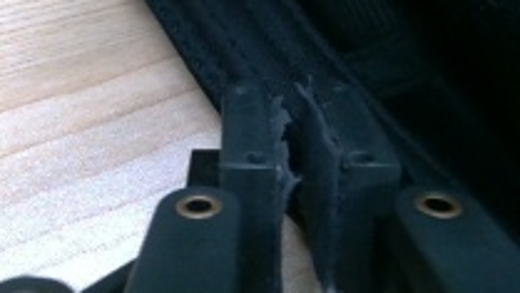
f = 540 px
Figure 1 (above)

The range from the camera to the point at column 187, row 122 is 0.12 metres.
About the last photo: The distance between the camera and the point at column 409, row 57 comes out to 0.11 metres.
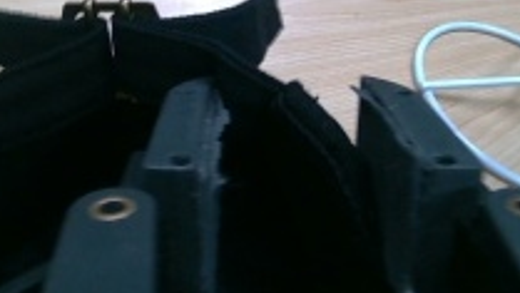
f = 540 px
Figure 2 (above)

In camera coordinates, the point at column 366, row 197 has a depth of 0.10 metres.
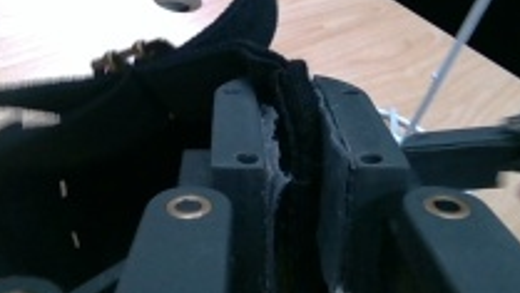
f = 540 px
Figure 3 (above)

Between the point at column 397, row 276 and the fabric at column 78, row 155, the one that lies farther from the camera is the fabric at column 78, row 155.
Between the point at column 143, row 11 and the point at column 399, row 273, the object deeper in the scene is the point at column 143, row 11.
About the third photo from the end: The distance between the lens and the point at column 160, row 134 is 0.12 metres.
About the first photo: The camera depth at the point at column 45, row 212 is 0.11 metres.
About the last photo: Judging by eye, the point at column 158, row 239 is 0.06 metres from the camera.
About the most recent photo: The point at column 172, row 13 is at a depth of 0.49 metres.
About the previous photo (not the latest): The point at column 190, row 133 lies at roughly 0.08 metres from the camera.
